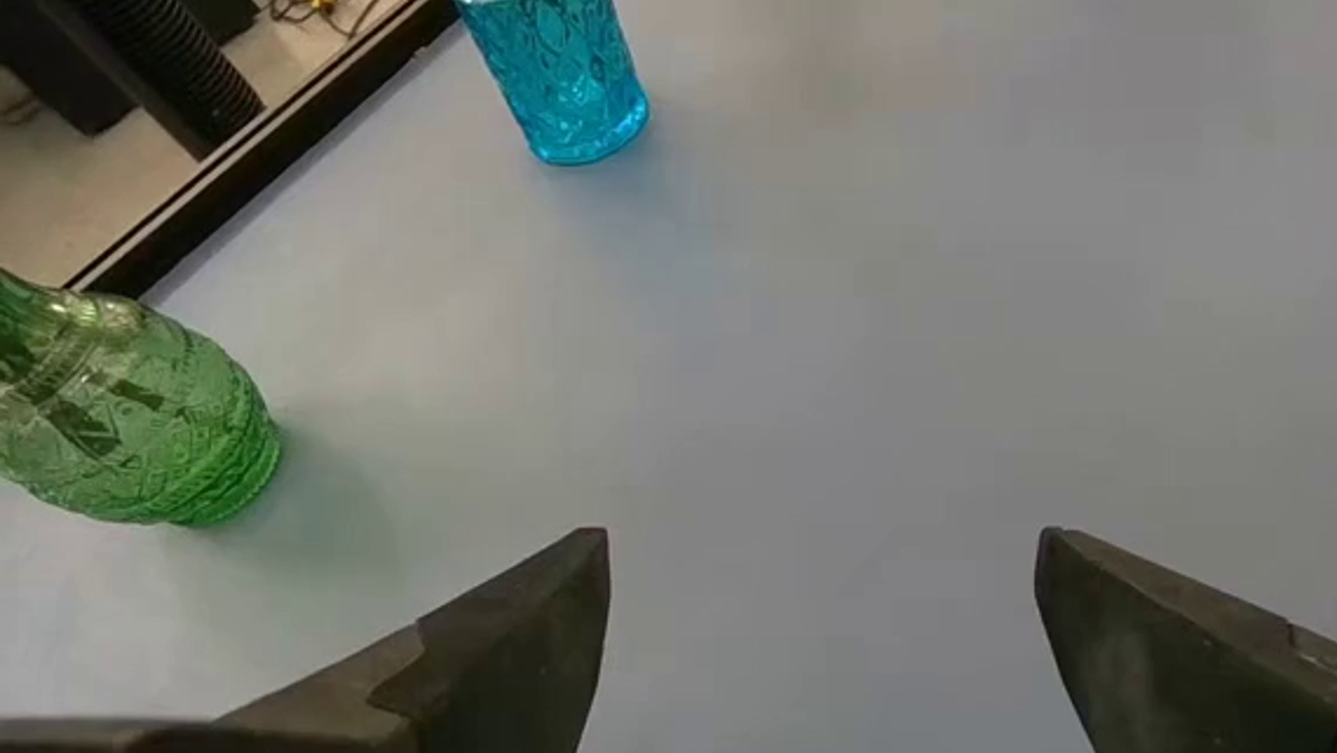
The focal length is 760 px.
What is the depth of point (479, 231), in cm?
35.3
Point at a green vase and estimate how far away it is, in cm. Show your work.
Pixel: (137, 432)
Endpoints: (103, 519), (151, 312)
Span in the image = √((151 - 103)² + (519 - 312)²) = 212 px
True span ≈ 7.3 cm
Depth = focal length · true span / span in the image = 760 · 7.3 / 212 = 26.2 cm
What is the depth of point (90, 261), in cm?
36.6
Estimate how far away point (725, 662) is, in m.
0.235
